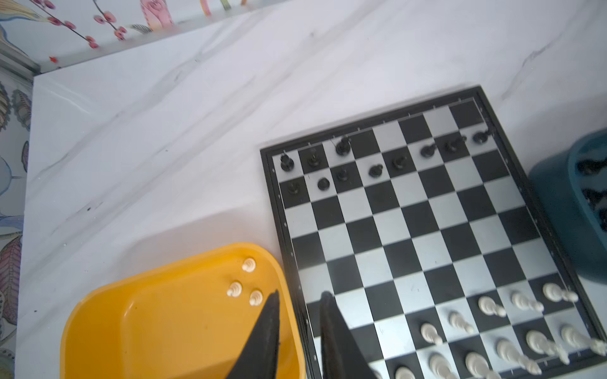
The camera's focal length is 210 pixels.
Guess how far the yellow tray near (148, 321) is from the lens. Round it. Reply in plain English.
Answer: About 0.28 m from the camera.
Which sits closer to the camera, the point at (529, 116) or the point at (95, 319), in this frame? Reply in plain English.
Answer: That's the point at (95, 319).
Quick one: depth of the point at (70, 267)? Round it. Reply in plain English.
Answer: About 0.31 m.
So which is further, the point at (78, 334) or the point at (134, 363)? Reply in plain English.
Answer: The more distant is the point at (134, 363).
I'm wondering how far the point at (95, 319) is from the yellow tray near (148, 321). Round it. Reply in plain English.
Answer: 0.06 m or so.
